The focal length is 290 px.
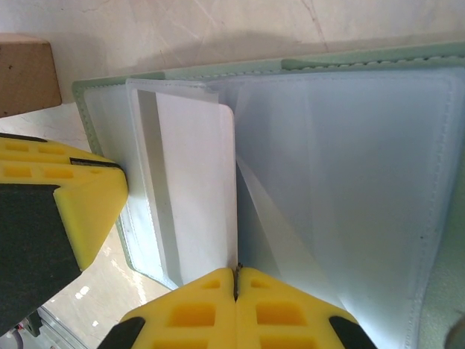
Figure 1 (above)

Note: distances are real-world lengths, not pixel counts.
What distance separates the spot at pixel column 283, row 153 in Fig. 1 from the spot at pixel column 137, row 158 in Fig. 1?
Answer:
About 6.5 cm.
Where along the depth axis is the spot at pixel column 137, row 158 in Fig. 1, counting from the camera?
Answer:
About 12.2 cm.
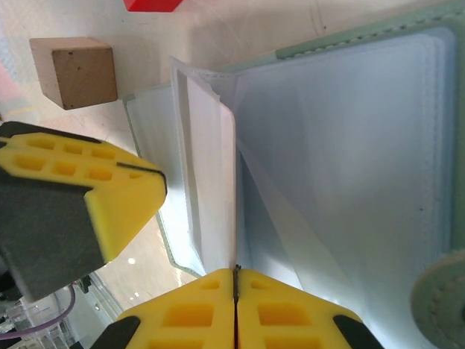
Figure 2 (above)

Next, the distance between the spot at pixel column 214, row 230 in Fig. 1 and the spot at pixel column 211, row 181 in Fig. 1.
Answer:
About 1.8 cm.
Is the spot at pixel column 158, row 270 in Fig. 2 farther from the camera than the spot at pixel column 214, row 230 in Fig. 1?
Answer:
Yes.
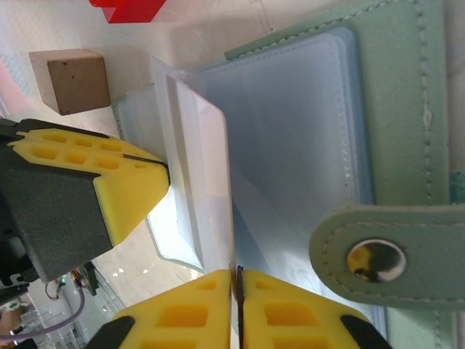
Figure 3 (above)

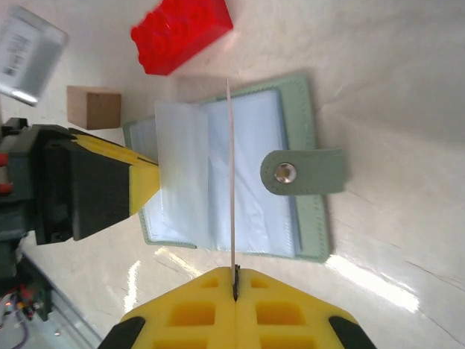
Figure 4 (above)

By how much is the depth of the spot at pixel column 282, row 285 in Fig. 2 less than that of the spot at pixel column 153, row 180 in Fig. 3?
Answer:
6.1 cm.
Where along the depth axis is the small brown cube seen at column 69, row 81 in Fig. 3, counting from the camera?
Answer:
About 15.8 cm.
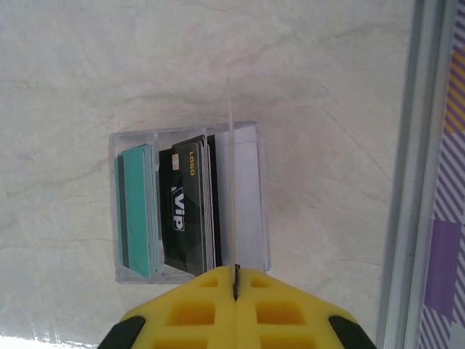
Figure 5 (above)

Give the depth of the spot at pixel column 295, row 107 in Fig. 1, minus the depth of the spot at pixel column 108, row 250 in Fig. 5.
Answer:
-16.1 cm.
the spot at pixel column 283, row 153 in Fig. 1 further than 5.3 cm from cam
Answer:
Yes.
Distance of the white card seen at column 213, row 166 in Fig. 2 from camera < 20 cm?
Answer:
Yes.
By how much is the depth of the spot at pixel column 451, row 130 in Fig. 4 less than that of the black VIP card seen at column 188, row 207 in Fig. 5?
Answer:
7.0 cm.
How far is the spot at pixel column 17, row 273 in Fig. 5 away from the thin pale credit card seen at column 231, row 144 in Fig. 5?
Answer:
About 21.3 cm.
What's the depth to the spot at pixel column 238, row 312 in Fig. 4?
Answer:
About 6.4 cm.
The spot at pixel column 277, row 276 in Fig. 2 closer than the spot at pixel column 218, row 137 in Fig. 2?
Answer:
No.
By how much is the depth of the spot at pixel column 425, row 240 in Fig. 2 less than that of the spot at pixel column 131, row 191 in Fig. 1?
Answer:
5.7 cm.
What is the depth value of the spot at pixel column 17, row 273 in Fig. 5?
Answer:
About 24.0 cm.
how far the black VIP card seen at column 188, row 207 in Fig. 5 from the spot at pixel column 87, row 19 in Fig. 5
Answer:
About 18.9 cm.
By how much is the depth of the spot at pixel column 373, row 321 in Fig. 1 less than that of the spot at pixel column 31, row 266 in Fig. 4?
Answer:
33.4 cm.
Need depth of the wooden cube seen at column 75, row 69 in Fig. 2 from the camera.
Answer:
About 14.4 cm.
